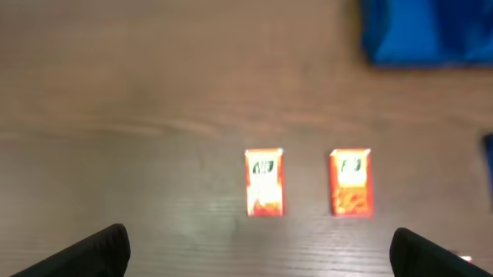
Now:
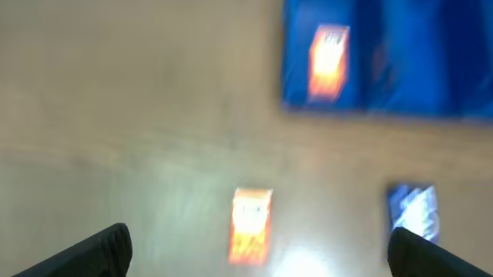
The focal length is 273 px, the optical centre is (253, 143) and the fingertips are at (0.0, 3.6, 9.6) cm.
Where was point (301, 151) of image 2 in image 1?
[389, 109]
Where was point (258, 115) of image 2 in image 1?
[342, 76]
